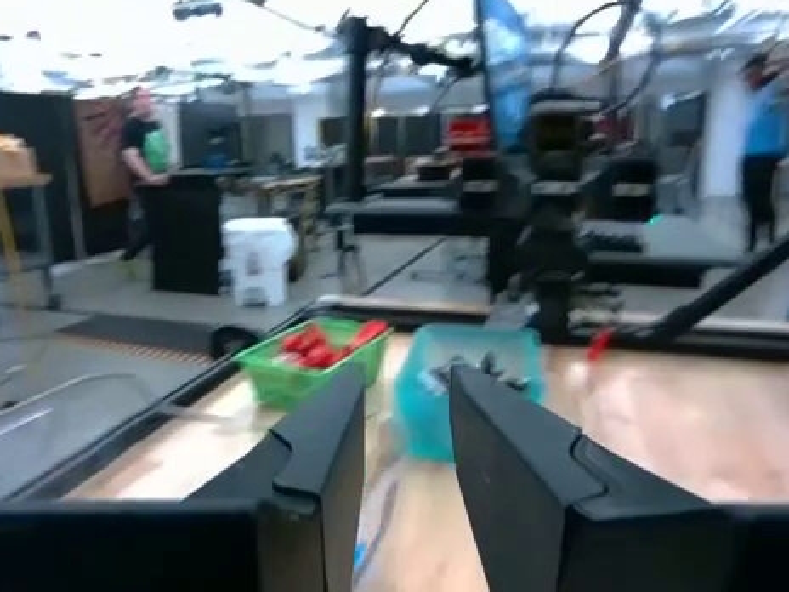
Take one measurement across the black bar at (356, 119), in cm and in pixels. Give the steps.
Real span ~ 37.0 cm
Endpoints: (356, 199), (358, 17)
Span in pixels = sqrt((358 - 356)**2 + (199 - 17)**2) = 182 px
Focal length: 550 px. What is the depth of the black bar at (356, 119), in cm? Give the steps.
Depth = focal length * real span / span in pixels = 550 * 37.0 / 182 = 111.8 cm
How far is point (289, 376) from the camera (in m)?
0.550
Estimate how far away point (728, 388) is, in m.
0.578
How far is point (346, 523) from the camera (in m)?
0.074
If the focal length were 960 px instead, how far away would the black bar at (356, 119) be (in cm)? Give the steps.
Depth = focal length * real span / span in pixels = 960 * 37.0 / 182 = 195.2 cm
